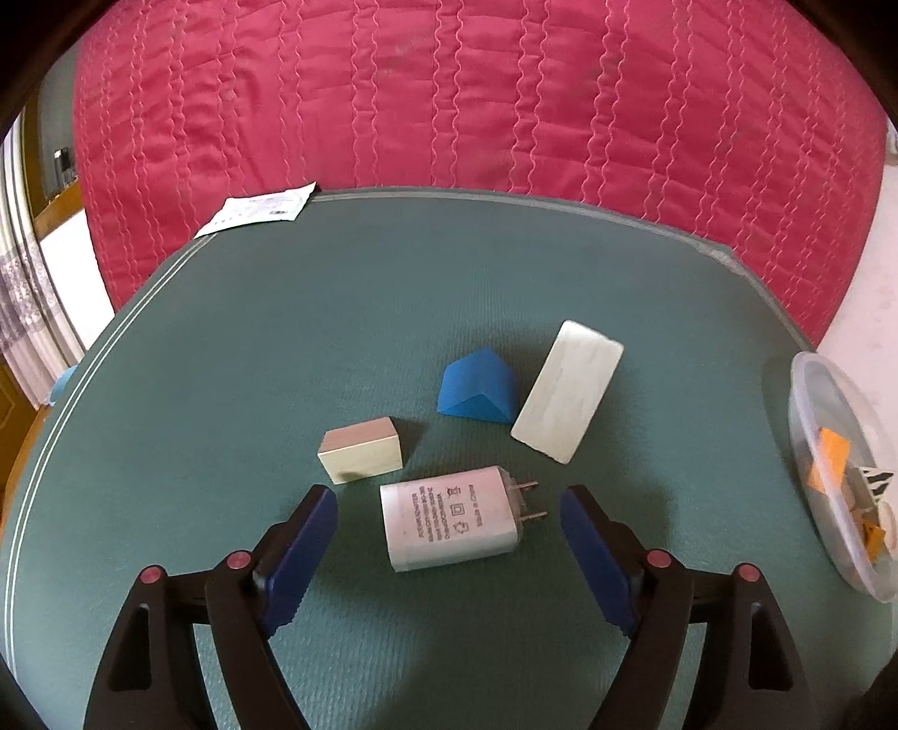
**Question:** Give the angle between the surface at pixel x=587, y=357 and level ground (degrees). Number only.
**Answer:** 44

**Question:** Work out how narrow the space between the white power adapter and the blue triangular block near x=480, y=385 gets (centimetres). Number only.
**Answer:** 3.6

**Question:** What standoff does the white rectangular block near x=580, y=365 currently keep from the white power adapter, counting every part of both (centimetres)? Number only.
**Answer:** 3.2

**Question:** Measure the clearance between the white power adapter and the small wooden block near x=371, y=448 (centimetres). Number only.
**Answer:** 1.7

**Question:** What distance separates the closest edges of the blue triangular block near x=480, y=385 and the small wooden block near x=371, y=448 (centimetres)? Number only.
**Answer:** 2.7

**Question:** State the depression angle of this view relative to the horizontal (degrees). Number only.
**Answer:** 45

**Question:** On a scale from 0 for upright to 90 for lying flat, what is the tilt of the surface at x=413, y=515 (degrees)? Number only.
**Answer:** 89

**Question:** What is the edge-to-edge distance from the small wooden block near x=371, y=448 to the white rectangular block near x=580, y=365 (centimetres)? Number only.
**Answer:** 5.0

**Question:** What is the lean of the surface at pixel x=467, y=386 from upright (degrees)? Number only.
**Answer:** 47

